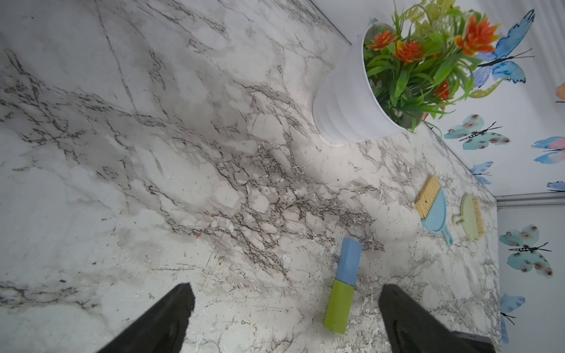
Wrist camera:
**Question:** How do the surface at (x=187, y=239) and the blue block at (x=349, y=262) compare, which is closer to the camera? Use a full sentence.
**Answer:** From the camera's viewpoint, the closer of the surface at (x=187, y=239) and the blue block at (x=349, y=262) is the surface at (x=187, y=239).

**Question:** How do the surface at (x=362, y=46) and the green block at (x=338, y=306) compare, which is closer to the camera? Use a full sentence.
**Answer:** From the camera's viewpoint, the closer of the surface at (x=362, y=46) and the green block at (x=338, y=306) is the surface at (x=362, y=46).

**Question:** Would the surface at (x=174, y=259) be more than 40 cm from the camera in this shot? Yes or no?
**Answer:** No.

